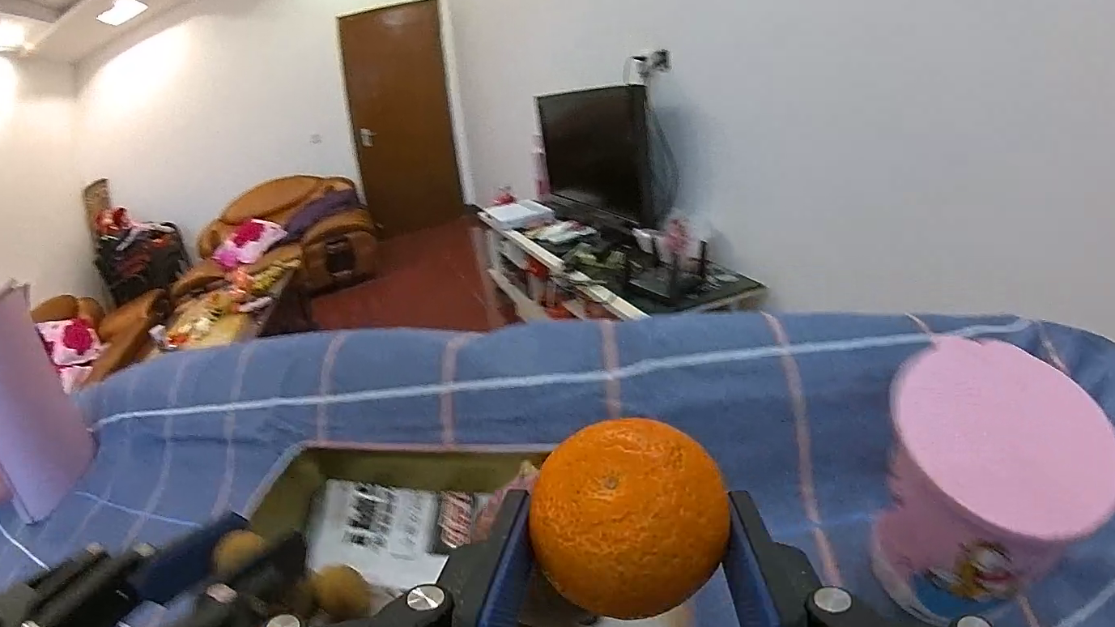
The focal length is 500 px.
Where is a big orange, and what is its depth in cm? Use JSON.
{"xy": [628, 519], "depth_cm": 9.4}
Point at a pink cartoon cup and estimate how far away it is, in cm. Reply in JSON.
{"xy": [1006, 465], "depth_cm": 12.7}
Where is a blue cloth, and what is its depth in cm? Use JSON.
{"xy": [719, 373], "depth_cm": 24.3}
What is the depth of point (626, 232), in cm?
150.1
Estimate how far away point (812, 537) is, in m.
0.21
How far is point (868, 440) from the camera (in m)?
0.23
